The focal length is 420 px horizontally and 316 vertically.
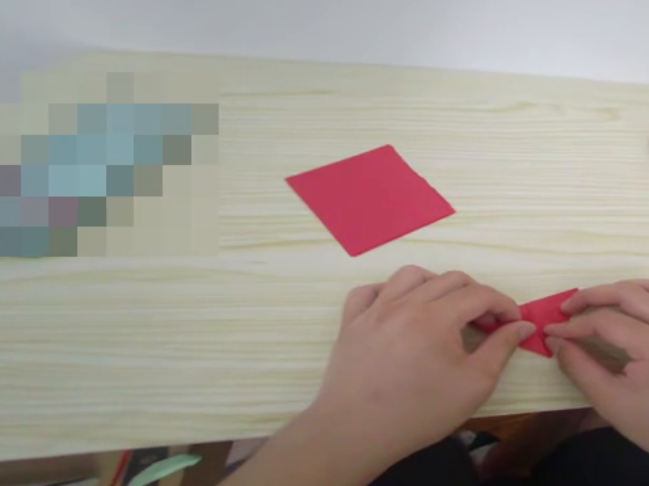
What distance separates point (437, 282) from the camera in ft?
0.857

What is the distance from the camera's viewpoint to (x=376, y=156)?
1.195 ft

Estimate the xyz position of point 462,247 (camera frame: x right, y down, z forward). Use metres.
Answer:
(0.089, 0.006, 0.307)

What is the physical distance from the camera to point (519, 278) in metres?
0.281

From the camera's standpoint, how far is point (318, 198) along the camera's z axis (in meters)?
0.356

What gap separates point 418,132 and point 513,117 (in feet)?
0.291

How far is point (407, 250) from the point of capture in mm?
318

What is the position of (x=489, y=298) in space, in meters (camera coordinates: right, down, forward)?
(0.088, 0.046, 0.243)

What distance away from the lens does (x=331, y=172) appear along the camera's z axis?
0.366 meters

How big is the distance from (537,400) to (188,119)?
1.230 ft

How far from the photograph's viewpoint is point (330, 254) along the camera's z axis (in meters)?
0.333

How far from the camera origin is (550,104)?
0.350 meters

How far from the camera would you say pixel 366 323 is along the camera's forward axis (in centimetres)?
26.3

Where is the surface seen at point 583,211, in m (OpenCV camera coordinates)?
(0.188, -0.032, 0.293)

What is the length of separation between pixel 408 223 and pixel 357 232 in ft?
0.118
